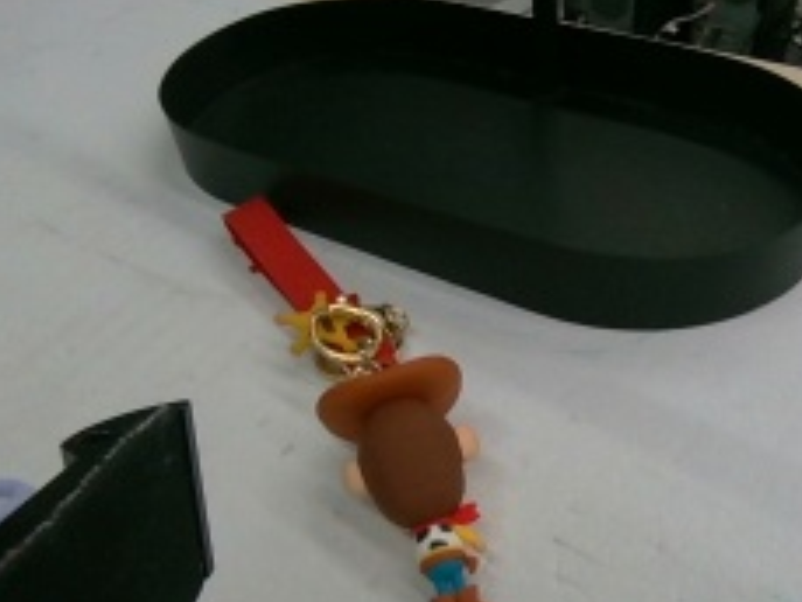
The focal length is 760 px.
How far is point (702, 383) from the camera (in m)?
0.236
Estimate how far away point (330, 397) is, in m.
0.201
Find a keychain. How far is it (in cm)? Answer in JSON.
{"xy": [386, 400], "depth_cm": 20.0}
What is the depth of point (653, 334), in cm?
25.2
